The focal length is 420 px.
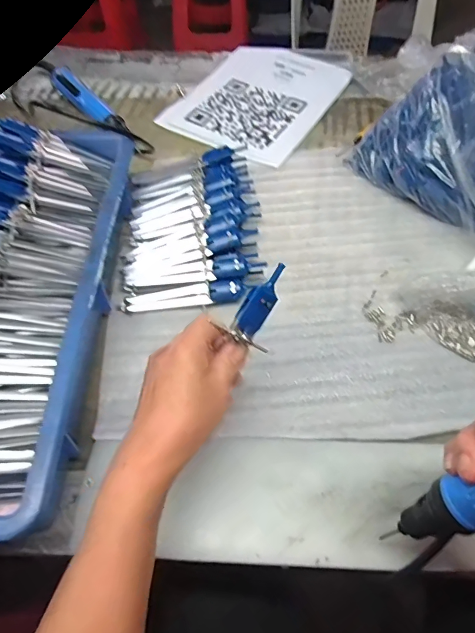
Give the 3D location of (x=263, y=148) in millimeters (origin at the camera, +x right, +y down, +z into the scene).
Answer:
(38, -242, 613)

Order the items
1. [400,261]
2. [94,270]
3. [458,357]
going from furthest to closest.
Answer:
[400,261] > [458,357] > [94,270]

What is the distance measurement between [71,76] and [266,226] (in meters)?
0.42

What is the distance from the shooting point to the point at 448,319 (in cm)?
43.1

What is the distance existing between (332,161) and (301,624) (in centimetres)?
83.8

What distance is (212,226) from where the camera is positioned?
475mm

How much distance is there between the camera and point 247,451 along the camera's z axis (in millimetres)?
359

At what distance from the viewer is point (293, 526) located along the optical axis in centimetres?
32.4

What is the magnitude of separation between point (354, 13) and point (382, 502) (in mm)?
1232

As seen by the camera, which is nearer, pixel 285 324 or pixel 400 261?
pixel 285 324

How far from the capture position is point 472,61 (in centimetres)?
48.8

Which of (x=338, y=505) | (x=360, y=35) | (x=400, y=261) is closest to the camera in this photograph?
(x=338, y=505)

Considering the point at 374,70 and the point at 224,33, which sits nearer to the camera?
the point at 374,70

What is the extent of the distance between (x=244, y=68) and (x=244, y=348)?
61.6 centimetres

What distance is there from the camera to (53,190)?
1.506ft

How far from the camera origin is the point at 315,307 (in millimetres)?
449

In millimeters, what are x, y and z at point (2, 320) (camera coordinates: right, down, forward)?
(-206, 3, 373)

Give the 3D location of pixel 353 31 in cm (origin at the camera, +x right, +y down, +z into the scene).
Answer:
(31.0, -76.6, 114.0)

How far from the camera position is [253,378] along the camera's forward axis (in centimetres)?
39.4

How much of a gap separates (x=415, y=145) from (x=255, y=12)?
2.32 meters

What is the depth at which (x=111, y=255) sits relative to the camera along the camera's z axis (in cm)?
49.6

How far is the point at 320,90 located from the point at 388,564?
0.68m

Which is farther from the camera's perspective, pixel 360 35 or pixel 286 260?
pixel 360 35
